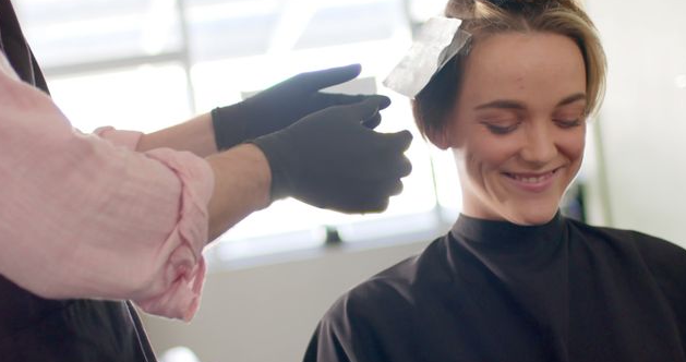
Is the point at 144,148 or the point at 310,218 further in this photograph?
the point at 310,218

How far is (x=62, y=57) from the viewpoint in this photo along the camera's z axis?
565cm

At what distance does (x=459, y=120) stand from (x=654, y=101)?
310 cm

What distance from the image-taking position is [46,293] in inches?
32.9

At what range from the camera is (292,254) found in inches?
224

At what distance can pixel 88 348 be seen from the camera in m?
1.01

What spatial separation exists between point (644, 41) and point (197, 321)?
2805 millimetres

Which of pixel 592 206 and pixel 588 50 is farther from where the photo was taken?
pixel 592 206

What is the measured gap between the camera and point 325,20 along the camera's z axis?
5.93 m

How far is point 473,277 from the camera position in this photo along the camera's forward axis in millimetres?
1590

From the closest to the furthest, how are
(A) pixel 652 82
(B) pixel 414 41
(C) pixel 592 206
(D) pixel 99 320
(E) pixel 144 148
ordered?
(D) pixel 99 320 → (E) pixel 144 148 → (B) pixel 414 41 → (A) pixel 652 82 → (C) pixel 592 206

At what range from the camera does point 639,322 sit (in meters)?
1.51

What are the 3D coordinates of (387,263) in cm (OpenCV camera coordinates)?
(26, 49, 569)

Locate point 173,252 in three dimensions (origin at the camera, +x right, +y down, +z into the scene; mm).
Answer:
(-152, 64, 873)

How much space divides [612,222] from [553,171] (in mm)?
3799

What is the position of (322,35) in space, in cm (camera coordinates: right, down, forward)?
(-12, -88, 592)

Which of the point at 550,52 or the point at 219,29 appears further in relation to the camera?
the point at 219,29

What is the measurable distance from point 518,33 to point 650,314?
1.63 feet

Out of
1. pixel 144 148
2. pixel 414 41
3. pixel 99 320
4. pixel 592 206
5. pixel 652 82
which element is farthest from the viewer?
pixel 592 206

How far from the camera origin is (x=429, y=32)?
5.08ft

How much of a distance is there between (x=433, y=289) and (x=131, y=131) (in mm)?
552

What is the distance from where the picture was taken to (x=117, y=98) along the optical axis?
18.8ft

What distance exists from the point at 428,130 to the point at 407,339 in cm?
37
